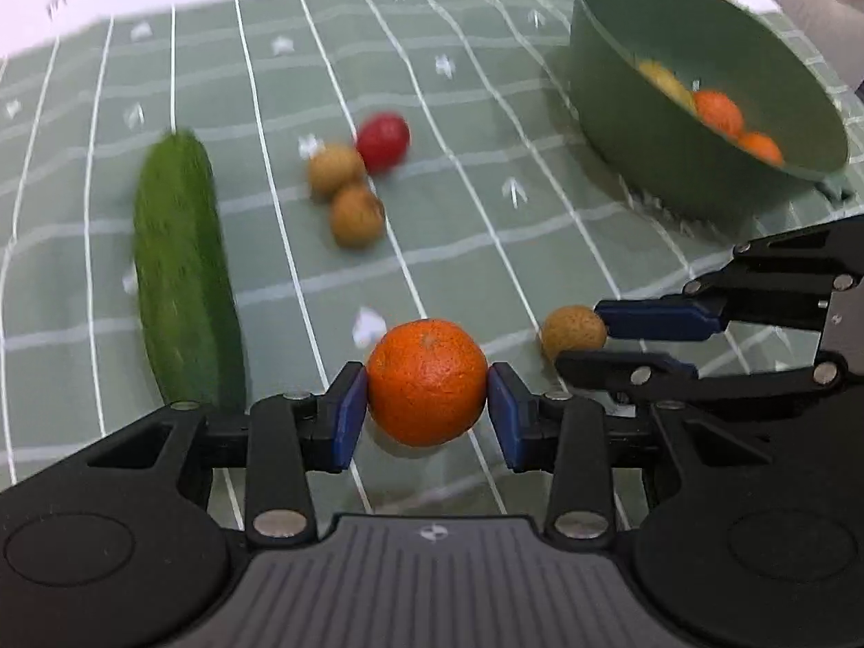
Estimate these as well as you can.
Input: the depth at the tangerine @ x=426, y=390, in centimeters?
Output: 14.0
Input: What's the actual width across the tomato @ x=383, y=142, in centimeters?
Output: 2.7
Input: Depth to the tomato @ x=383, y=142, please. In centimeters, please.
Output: 23.9
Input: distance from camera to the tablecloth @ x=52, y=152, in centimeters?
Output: 22.1
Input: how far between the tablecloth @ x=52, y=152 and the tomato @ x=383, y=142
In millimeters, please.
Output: 187
